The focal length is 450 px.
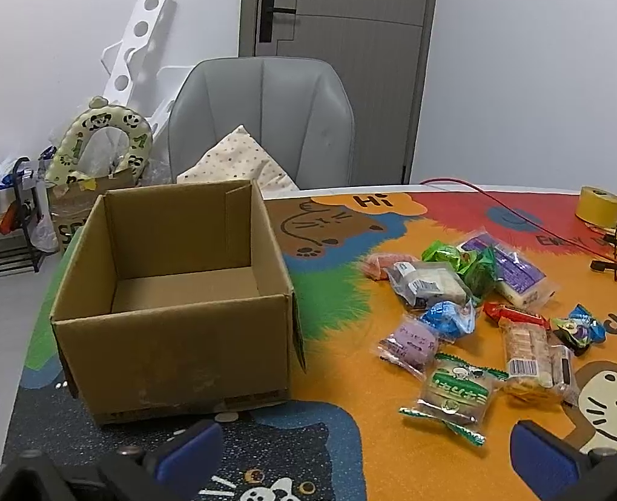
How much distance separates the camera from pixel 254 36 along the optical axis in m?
1.83

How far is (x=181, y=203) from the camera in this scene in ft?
1.42

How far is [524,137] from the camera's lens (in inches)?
55.54

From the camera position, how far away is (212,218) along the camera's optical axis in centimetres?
44.8

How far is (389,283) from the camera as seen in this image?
47.3cm

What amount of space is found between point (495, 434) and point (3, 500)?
31.9cm

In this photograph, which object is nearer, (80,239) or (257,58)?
(80,239)

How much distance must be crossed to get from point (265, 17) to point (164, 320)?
6.157 ft

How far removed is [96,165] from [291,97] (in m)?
0.94

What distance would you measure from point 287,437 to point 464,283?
255 millimetres

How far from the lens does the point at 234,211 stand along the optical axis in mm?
450

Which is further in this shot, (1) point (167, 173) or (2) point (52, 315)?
(1) point (167, 173)

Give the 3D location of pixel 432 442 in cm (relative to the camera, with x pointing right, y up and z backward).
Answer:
(8.6, -13.6, -29.1)

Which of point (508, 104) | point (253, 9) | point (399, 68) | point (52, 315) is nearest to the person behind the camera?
point (52, 315)

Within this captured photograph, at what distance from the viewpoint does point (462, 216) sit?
0.64m

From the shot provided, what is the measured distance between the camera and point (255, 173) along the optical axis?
112.2 centimetres

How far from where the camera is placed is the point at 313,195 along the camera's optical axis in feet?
2.25

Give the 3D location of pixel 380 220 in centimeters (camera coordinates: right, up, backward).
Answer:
(9.8, 4.2, -61.4)

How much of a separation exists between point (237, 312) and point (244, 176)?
2.889 ft

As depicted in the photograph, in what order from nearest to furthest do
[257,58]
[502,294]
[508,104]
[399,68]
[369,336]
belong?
1. [369,336]
2. [502,294]
3. [257,58]
4. [508,104]
5. [399,68]

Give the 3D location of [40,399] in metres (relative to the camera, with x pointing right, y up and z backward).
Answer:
(-0.229, -0.112, -0.316)

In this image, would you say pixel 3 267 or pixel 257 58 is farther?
pixel 3 267

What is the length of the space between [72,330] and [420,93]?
215.9cm
